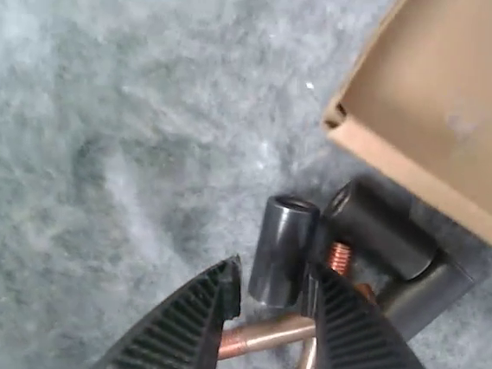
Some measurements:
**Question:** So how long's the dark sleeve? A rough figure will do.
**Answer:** close to 37 mm

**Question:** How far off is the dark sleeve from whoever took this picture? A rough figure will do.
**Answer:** Its depth is about 124 mm.

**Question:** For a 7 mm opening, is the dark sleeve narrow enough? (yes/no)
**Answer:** no

